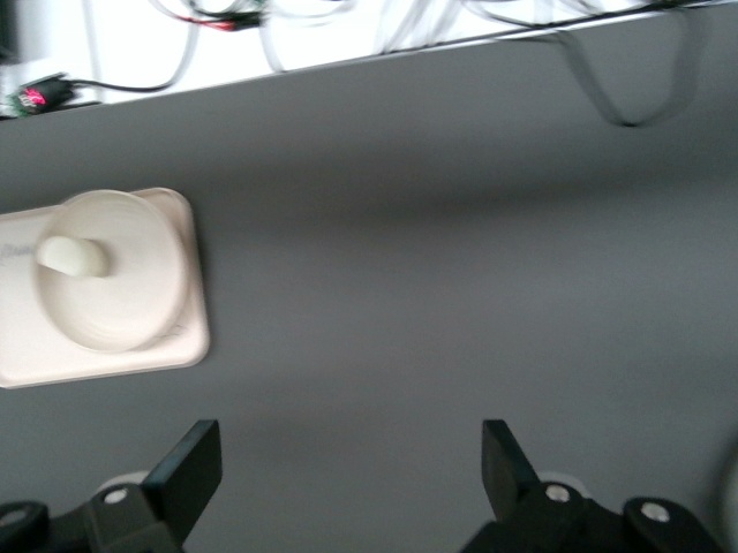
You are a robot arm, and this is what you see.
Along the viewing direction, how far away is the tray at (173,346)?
564 mm.
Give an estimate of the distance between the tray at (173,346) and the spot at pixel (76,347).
126 mm.
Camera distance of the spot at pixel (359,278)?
544 mm.
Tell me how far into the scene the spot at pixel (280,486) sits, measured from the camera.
559 mm.
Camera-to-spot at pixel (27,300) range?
567 mm.
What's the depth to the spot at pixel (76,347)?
565 mm.
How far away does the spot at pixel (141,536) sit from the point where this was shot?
87 mm.
